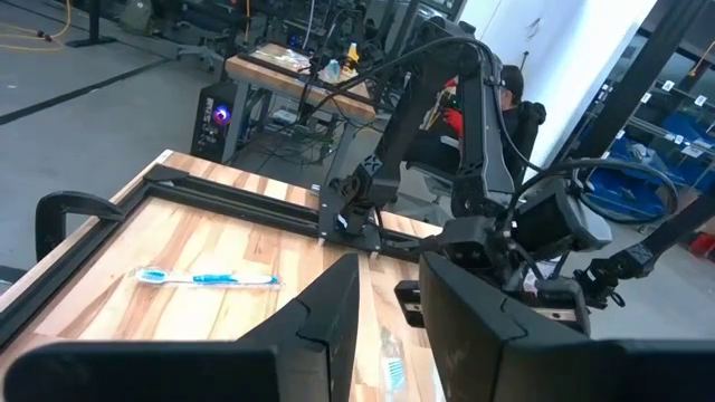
Input: From the camera, how far is the surface at column 77, row 279? Report lengths in feet.
Output: The surface at column 77, row 279 sits about 1.4 ft away.
Input: As seen in the photo, which lies farther from the camera: the surface at column 364, row 295 or the surface at column 275, row 316?
Output: The farther one is the surface at column 364, row 295.
Input: the depth at the surface at column 58, row 73? Report lengths in feet.
Output: Estimated at 9.5 ft.
Input: Need depth of the surface at column 276, row 176 from the camera. Report lengths in feet.
Output: Estimated at 7.4 ft.
Input: When you look at this picture and think about how far things are from the camera, which would you say is nearer, the surface at column 25, row 18 or the surface at column 173, row 137?
Output: the surface at column 173, row 137
Input: Please estimate how far the surface at column 364, row 295 lies from the surface at column 25, row 18. Report lengths in feet.
Output: They're about 16.0 ft apart.
Input: Give the 3D distance separating the surface at column 58, row 73 and the surface at column 173, row 137. Report lengths in feet.
Output: Just about 4.0 ft.
Input: how far the surface at column 77, row 279 from the surface at column 276, row 176
Report lengths in feet.
Output: I get 6.1 ft.
